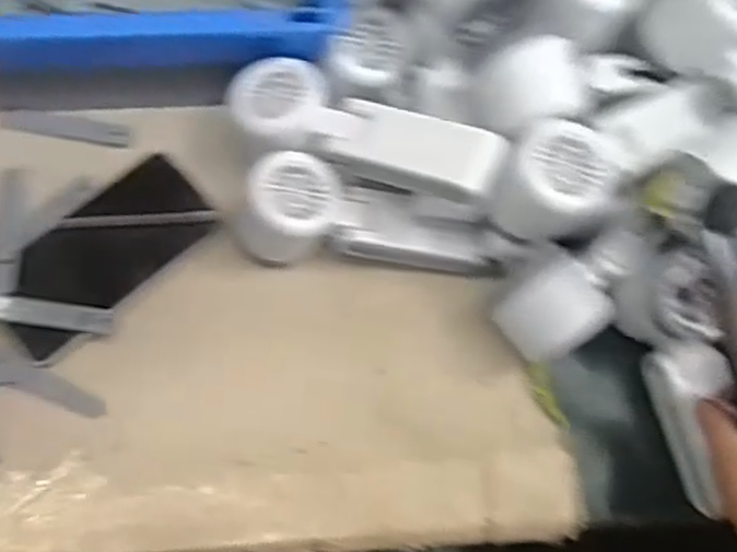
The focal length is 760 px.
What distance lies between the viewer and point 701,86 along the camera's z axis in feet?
1.783

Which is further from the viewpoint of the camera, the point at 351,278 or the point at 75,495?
the point at 351,278

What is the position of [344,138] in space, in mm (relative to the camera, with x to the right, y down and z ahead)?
(-18, -82, 489)

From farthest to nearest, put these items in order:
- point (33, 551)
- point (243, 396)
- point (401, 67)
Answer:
1. point (401, 67)
2. point (243, 396)
3. point (33, 551)

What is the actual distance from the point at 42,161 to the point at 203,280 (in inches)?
5.55

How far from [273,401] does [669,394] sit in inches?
9.86

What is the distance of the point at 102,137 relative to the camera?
52.2 cm

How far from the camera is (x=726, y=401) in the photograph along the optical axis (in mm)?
492

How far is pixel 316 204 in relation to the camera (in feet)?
1.588

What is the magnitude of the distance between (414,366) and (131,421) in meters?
0.190

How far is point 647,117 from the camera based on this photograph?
1.737 feet

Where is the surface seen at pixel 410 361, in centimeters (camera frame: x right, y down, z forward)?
(2.6, 5.8, 51.7)

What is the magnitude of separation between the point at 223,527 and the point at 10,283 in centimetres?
20.7

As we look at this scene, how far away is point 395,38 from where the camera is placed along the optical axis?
1.756 ft

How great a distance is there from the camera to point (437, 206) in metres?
0.509

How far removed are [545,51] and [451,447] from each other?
0.242 meters

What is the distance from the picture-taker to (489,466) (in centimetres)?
50.6

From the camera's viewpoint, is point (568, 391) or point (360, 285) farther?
point (568, 391)

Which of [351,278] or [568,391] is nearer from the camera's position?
[351,278]

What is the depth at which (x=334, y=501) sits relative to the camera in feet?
1.543

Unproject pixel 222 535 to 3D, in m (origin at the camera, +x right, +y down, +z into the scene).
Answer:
(-0.089, 0.161, 0.447)

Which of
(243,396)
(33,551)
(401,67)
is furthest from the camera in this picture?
(401,67)

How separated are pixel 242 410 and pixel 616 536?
1.613ft
